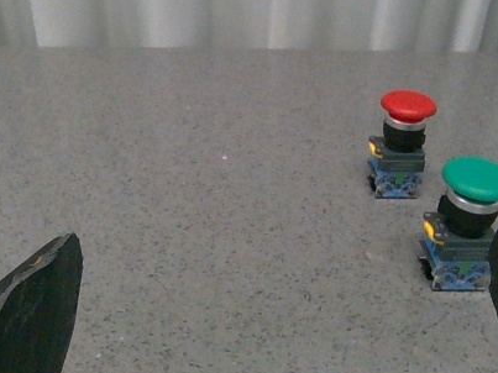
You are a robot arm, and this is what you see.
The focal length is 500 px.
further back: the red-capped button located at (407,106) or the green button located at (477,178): The red-capped button
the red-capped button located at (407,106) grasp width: 3.6 cm
